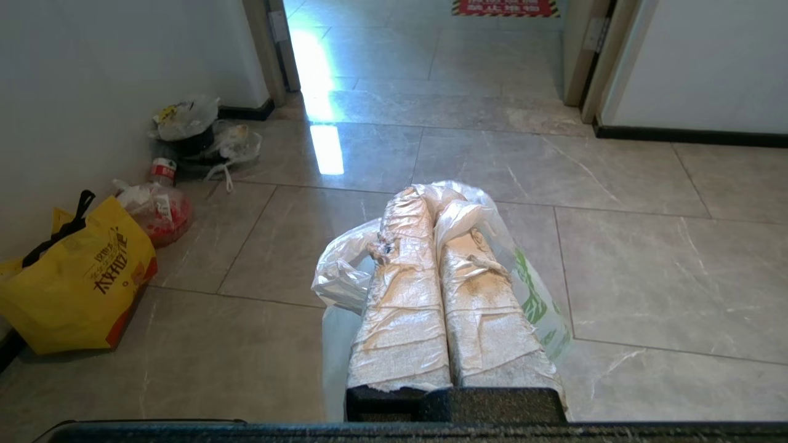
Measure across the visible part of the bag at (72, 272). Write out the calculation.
Physical span ≈ 22.8 cm
Endpoints: (42, 243), (124, 324)
Apparent span = √((124 - 42)² + (324 - 243)²) = 115 px
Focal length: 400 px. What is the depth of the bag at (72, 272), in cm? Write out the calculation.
Distance = focal length · physical span / apparent span = 400 · 22.8 / 115 = 79.3 cm
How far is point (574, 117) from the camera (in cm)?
146.9
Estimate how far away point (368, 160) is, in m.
1.31
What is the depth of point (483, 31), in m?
2.12
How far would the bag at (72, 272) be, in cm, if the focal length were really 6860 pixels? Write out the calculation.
Distance = focal length · physical span / apparent span = 6860 · 22.8 / 115 = 1360.1 cm
